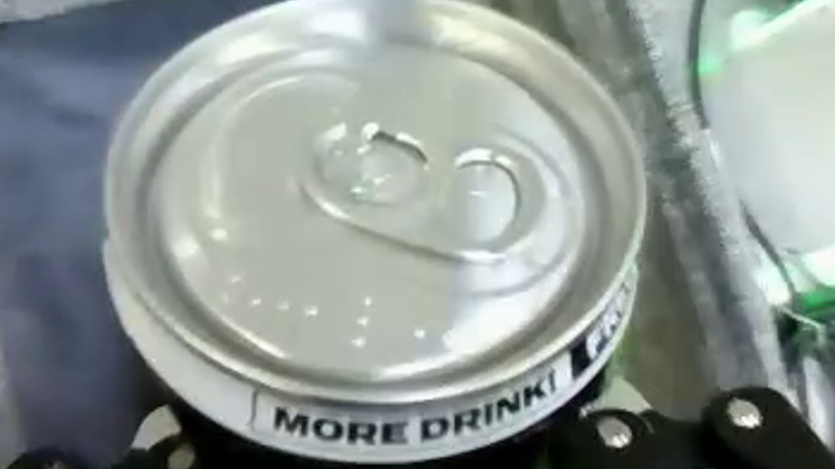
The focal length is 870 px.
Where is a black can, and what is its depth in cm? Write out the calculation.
Position in the image: (374, 221)
Endpoints: (120, 318), (628, 318)
Span in pixels = 628 - 120 = 508 px
Real span ~ 6.2 cm
Distance = focal length * real span / span in pixels = 870 * 6.2 / 508 = 10.6 cm
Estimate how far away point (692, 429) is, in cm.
10.6
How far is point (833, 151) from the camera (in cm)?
41.0
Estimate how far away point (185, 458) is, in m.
0.11
